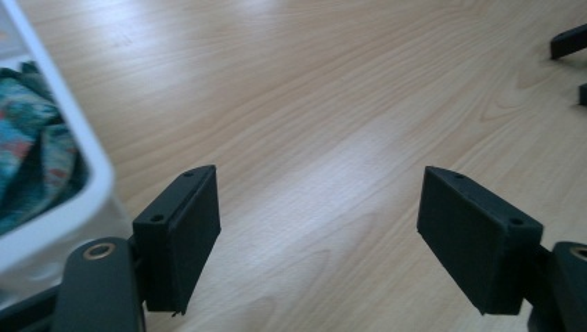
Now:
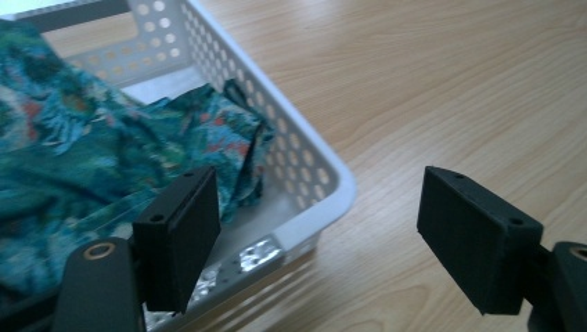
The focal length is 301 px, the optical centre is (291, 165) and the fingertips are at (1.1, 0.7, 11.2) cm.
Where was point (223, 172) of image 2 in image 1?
out of view
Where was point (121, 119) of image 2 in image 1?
out of view
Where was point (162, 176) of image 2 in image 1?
out of view
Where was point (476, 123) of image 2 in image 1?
[358, 104]
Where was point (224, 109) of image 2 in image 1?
[12, 99]
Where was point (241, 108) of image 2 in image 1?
[37, 96]
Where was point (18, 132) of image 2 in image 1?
out of view
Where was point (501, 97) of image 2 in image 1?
[386, 75]
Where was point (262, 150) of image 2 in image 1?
[54, 148]
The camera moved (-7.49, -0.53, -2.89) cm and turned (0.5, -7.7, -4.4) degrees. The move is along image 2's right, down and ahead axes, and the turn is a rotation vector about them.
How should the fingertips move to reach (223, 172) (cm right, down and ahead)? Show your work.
Same point in image 1: out of view, so can't triangulate
Depth ≈ 17.7 cm
Right of the camera = (x - centre x) * depth / focal length = (223 - 291) * 17.7 / 301 = -4.0 cm
Down from the camera = (y - centre y) * depth / focal length = (172 - 165) * 17.7 / 301 = 0.4 cm
Offset = (right, down, depth) - fingertips = (-4.0, 0.4, 17.7) - (1.1, 0.7, 11.2) = (-5.1, -0.3, 6.5) cm
Between the fingers? no
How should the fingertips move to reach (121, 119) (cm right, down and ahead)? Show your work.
Same point in image 1: out of view, so can't triangulate
Depth ≈ 17.6 cm
Right of the camera ≈ -10.1 cm
Down from the camera ≈ -2.7 cm
Offset = (right, down, depth) - fingertips = (-10.1, -2.7, 17.6) - (1.1, 0.7, 11.2) = (-11.2, -3.4, 6.4) cm
Between the fingers? no
